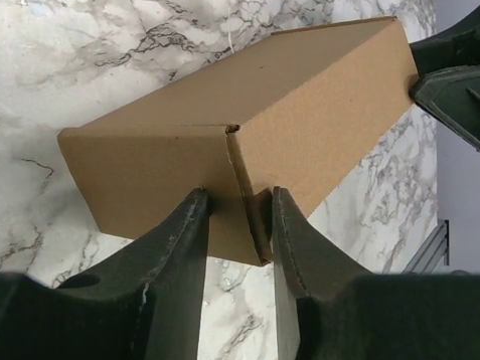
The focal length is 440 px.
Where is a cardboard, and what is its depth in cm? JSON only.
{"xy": [277, 117], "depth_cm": 15.0}
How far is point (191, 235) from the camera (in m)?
0.104
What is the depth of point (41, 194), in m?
0.178
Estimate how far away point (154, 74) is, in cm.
22.6
